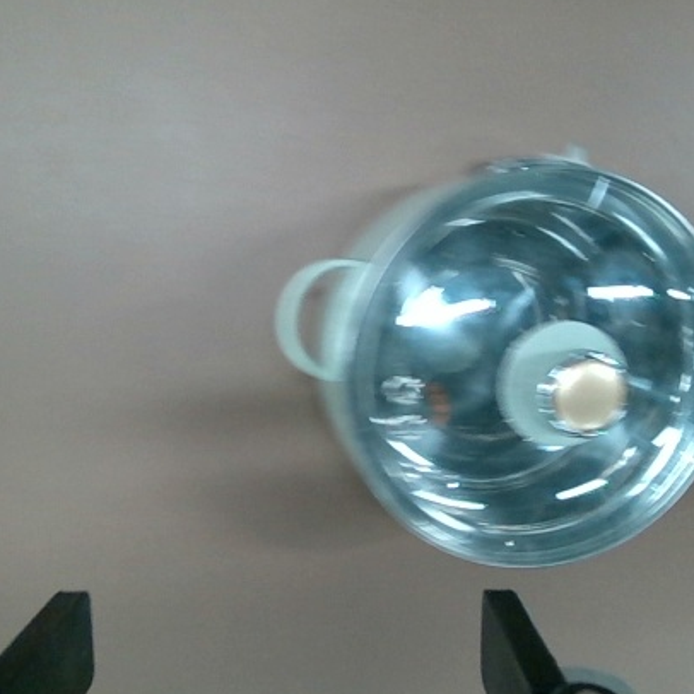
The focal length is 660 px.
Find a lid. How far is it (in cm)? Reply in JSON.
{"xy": [535, 397], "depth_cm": 34.4}
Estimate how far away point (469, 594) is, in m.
0.540
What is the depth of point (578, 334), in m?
0.356
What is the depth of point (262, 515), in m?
0.512
